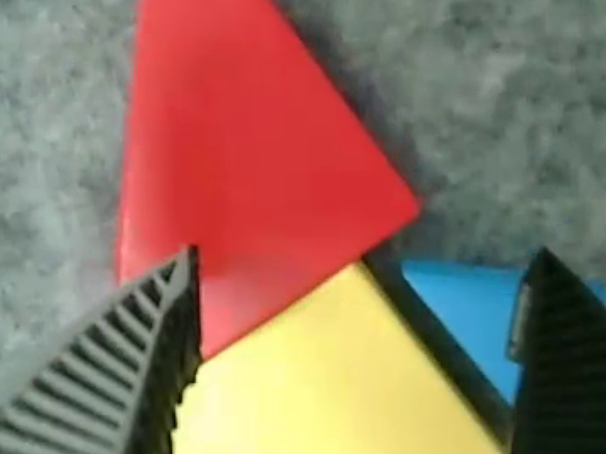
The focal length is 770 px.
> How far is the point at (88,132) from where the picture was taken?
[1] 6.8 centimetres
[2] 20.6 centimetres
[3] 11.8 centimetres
[3] 11.8 centimetres
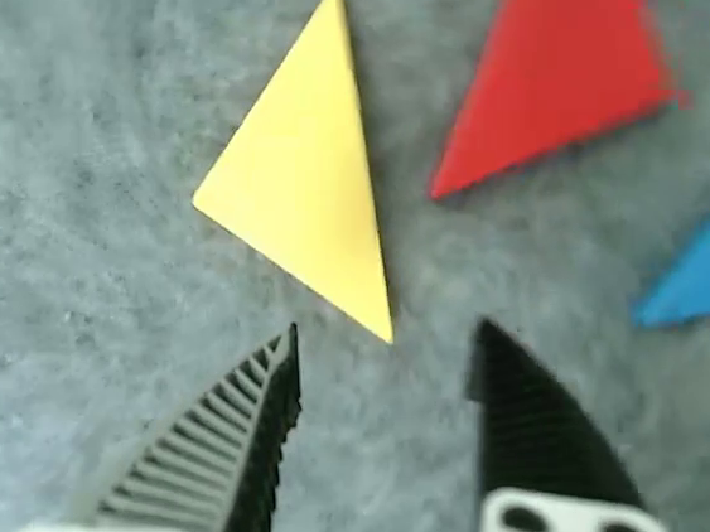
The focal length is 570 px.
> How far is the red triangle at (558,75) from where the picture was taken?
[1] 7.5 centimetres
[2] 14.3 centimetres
[2] 14.3 centimetres
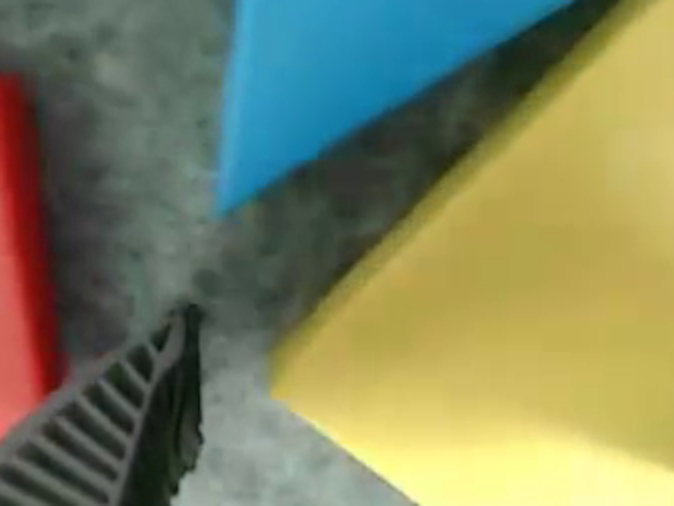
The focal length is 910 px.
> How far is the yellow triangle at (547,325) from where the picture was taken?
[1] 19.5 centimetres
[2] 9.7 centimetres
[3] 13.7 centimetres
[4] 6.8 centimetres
[2] 9.7 centimetres
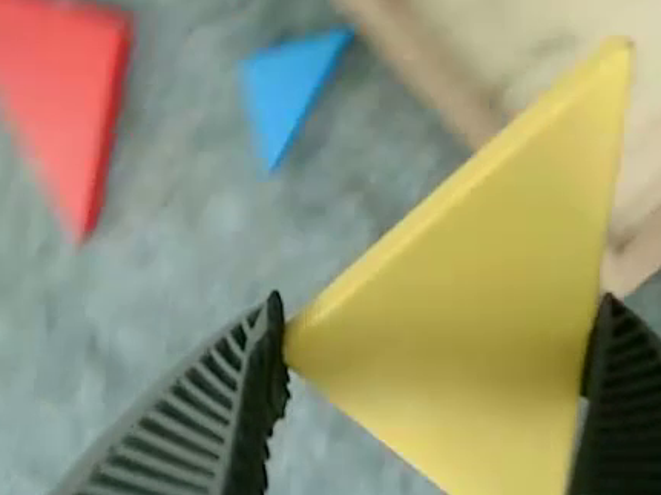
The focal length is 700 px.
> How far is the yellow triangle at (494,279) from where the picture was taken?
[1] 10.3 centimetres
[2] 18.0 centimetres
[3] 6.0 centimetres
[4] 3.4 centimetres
[1] 10.3 centimetres
